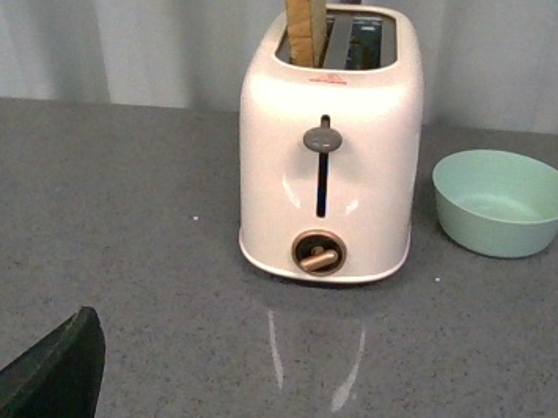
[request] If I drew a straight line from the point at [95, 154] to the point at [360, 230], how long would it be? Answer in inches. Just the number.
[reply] 14.0
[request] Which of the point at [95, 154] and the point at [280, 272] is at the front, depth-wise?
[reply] point at [280, 272]
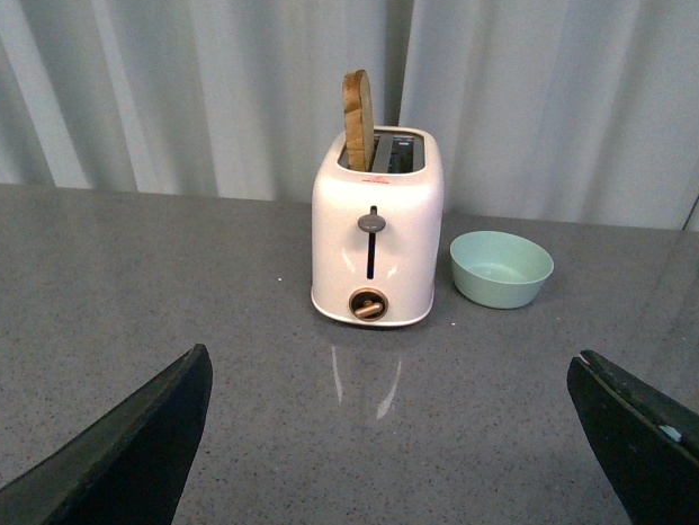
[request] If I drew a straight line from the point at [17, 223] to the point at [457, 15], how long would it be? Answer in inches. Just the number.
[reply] 28.3
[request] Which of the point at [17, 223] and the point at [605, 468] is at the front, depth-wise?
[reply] point at [605, 468]
